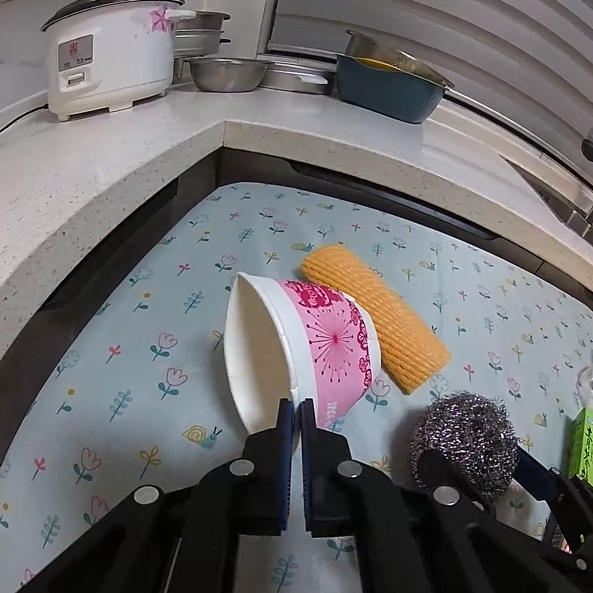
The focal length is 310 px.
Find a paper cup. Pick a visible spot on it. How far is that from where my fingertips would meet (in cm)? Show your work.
Where the fingertips would meet: pixel (296, 406), depth ≈ 13.1 cm
Paper cup: pixel (296, 341), depth ≈ 13.0 cm
Forward = object depth − fingertip depth = 13.0 − 13.1 = -0.1 cm
Right of the fingertips ≈ 0.0 cm
Down from the fingertips ≈ -2.8 cm
Distance = √(forward² + right² + down²) = √((-0.1)² + 0.0² + (-2.8)²) = 2.8 cm
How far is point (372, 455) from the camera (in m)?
0.170
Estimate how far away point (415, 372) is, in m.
0.197
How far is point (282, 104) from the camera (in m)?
0.431
